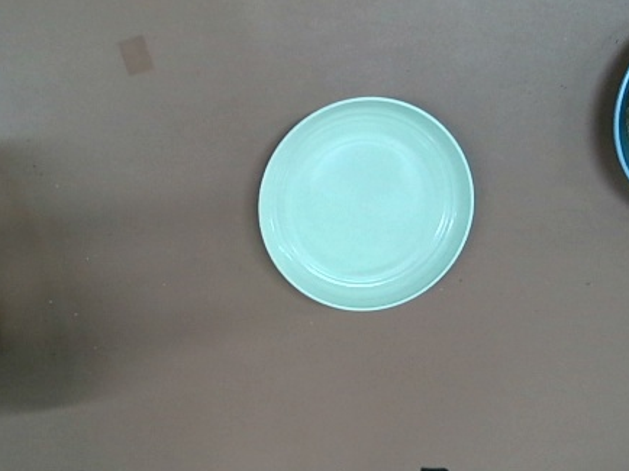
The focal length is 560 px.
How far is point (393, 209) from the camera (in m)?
0.534
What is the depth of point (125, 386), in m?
0.588
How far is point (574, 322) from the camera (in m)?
0.581
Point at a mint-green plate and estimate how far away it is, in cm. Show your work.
Position in the image: (367, 197)
Edges: (260, 203), (473, 203)
Apparent size = 473 - 260 = 213 px
Actual size ~ 19.9 cm
Depth = focal length * actual size / apparent size = 560 * 19.9 / 213 = 52.3 cm
